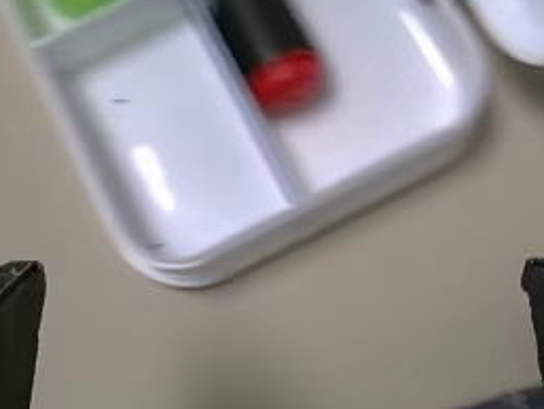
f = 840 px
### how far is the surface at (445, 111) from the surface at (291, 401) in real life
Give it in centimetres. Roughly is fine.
About 7 centimetres.

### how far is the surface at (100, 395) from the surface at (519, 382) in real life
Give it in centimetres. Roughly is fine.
About 9 centimetres.

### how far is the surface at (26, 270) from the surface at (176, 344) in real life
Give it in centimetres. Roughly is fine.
About 7 centimetres.

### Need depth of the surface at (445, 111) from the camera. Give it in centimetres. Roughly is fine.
About 19 centimetres.

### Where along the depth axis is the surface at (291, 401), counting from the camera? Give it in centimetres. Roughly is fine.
About 18 centimetres.

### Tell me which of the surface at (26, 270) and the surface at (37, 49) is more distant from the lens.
The surface at (37, 49).

